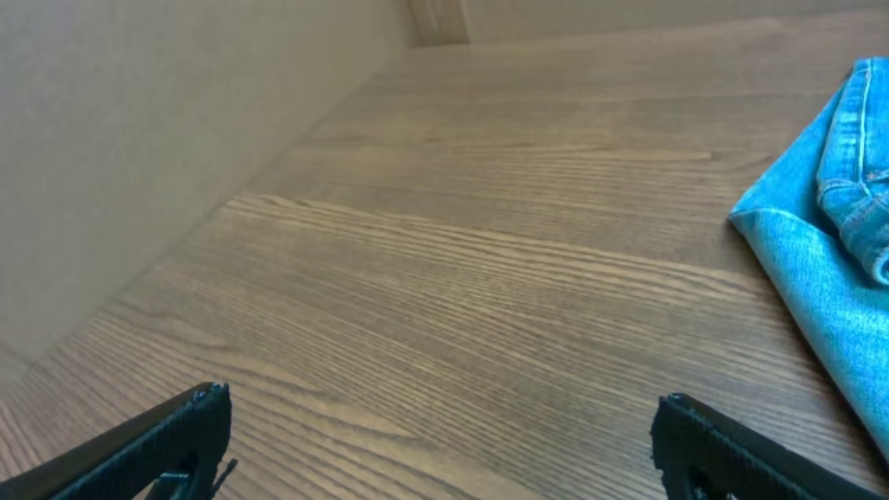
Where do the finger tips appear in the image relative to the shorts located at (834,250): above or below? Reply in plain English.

In the image, the finger tips are below the shorts located at (834,250).

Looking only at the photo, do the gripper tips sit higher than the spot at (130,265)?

No.

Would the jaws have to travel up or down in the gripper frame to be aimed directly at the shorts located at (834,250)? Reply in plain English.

For pointing at the shorts located at (834,250), the required vertical shift in the gripper's own frame is down.

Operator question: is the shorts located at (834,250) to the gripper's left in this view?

no

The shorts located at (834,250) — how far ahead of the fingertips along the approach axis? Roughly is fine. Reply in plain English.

To be level with the shorts located at (834,250), the gripper must still advance 13 centimetres.

